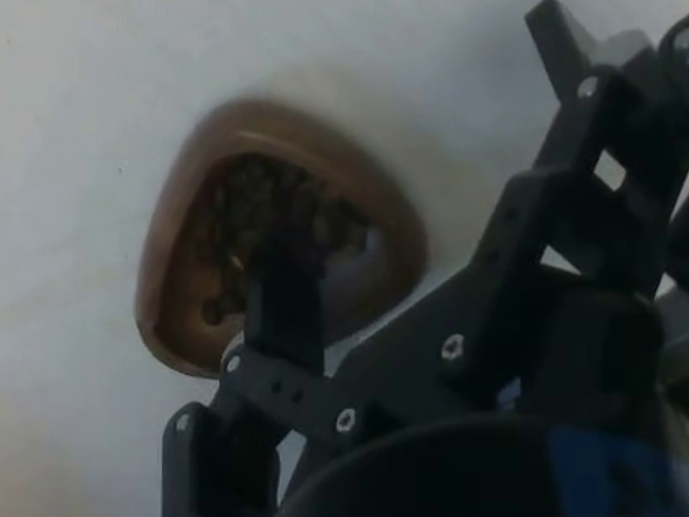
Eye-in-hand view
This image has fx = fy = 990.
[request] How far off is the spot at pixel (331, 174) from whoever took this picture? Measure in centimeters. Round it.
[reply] It's 26 centimeters away.
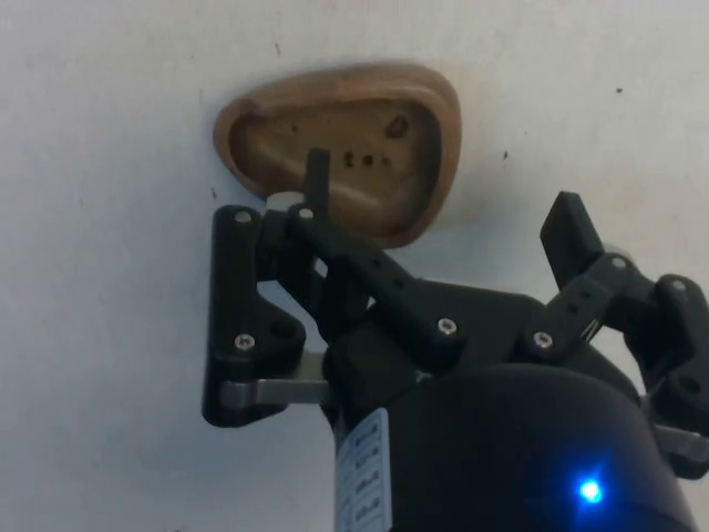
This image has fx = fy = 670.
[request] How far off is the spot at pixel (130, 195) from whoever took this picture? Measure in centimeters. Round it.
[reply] It's 30 centimeters away.
